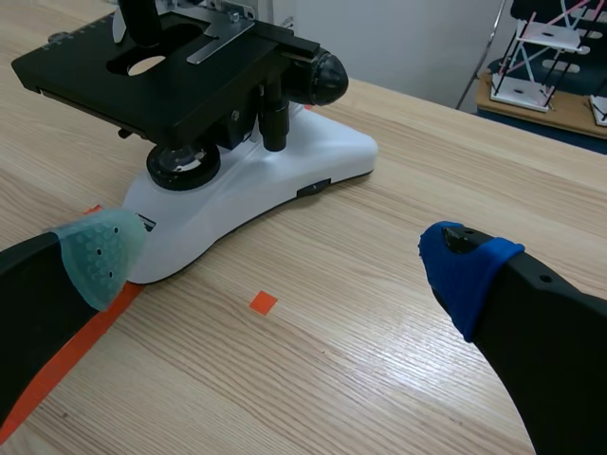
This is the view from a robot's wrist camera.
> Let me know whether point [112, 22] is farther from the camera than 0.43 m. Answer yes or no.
no
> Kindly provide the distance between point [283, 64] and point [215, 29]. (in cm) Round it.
5 cm
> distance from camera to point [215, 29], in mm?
269 mm
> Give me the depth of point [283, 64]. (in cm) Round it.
28 cm
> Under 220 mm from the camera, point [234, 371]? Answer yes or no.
no
